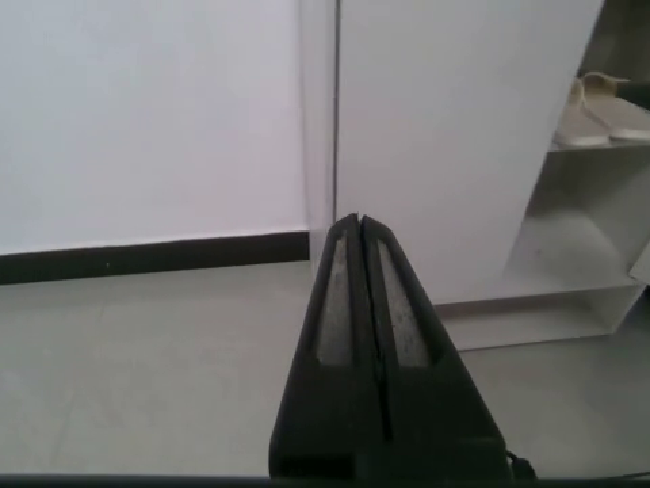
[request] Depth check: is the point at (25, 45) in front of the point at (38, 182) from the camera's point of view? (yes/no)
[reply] Yes.
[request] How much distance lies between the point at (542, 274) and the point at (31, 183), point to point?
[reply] 740 mm.
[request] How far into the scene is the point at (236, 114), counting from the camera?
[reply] 617 mm.
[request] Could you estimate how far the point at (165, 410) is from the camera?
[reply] 596 mm.
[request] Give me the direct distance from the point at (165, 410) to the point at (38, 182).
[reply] 374 mm.
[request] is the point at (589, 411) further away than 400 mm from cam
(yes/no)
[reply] Yes.
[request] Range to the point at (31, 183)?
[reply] 635 mm.
